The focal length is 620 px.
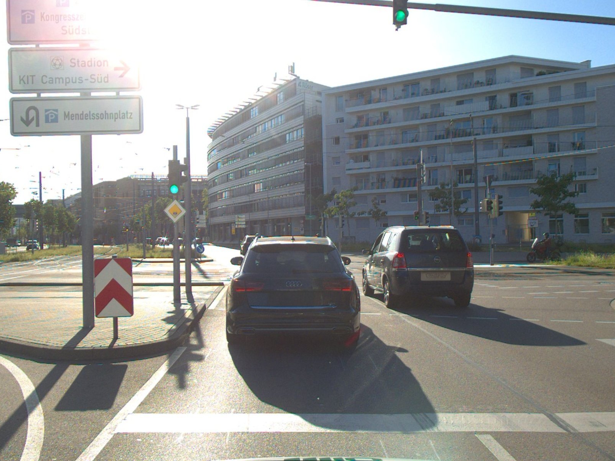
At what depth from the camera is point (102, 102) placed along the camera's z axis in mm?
9295

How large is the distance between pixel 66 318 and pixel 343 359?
218 inches

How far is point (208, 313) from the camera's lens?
1185 centimetres

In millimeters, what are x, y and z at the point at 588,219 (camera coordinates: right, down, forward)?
(31656, -1127, 70247)

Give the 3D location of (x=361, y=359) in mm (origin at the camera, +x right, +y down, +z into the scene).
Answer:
(646, 1480, 7485)

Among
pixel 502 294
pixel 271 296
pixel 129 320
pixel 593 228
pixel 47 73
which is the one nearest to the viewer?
pixel 271 296

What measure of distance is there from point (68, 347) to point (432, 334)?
511 cm

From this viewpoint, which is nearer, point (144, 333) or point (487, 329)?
point (144, 333)

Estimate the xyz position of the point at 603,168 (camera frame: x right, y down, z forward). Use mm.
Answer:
(32707, -6553, 68969)

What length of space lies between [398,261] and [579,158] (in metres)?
65.7

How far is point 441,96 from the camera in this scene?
261ft

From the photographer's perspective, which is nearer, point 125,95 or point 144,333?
point 144,333

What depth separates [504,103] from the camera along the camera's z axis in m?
76.2

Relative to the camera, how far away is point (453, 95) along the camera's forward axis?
7852cm

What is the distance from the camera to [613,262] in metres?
28.7

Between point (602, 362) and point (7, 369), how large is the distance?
22.7 ft

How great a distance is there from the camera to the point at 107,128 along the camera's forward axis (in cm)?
928

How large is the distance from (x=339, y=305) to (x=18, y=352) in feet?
14.7

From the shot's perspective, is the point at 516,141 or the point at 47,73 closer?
the point at 47,73

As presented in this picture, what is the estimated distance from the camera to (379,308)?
40.8ft

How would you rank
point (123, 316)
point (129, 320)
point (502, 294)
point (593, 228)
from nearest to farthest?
1. point (123, 316)
2. point (129, 320)
3. point (502, 294)
4. point (593, 228)

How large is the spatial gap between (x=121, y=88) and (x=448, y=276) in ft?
22.1

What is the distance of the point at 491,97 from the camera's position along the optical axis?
77501mm
